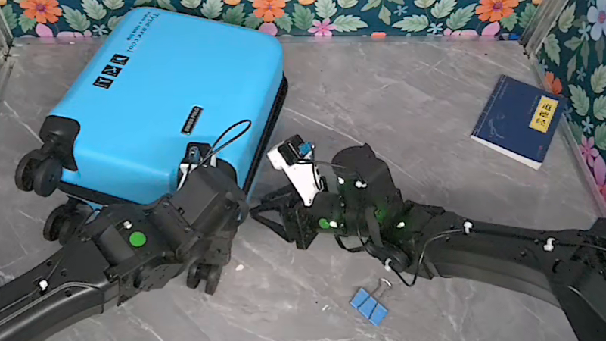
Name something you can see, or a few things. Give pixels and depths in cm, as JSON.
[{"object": "blue binder clip", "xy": [371, 305], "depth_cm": 84.7}]
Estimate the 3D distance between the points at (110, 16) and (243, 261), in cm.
60.2
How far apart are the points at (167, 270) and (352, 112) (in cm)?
65.1
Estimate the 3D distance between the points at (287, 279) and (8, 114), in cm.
62.9
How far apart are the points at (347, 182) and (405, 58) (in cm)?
59.1
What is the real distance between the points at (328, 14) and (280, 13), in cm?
10.6
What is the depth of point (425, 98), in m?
1.128
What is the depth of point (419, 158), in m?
1.033
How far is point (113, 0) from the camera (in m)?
1.173
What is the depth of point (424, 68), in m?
1.174
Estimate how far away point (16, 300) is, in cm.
45.9
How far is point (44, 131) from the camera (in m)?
0.819
